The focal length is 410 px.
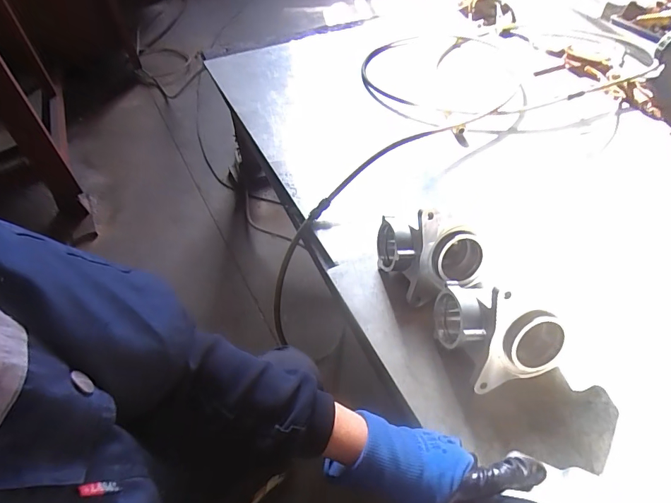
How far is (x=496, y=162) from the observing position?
79.4 cm

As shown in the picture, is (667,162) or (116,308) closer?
(116,308)

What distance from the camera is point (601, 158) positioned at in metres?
0.790

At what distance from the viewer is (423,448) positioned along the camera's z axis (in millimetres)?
383

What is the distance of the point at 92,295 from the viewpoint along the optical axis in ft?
0.832

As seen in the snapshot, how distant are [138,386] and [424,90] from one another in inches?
40.92

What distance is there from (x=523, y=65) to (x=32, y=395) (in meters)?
1.160

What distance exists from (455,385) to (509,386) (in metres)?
0.065

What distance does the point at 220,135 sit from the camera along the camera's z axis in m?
1.616

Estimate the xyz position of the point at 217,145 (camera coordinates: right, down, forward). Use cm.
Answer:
(-45.7, -41.3, 159.8)

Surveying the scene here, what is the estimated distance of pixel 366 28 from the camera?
3.714ft

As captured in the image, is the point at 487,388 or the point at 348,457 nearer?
the point at 348,457

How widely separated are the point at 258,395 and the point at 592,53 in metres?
1.121

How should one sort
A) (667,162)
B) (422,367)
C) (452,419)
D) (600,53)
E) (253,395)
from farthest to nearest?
(600,53)
(667,162)
(422,367)
(452,419)
(253,395)

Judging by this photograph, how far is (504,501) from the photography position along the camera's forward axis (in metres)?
0.363

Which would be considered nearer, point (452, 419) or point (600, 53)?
point (452, 419)

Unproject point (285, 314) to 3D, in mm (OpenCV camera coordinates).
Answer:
(-134, 169, 1110)

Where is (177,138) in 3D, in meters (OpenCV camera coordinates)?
(-0.725, -0.517, 1.889)

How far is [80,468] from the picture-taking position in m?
0.213

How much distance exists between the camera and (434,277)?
1.886 ft

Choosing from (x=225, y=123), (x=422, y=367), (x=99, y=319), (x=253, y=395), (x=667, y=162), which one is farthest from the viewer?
(x=225, y=123)

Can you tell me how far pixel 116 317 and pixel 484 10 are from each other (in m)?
1.282

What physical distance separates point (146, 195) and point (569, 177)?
4.897ft
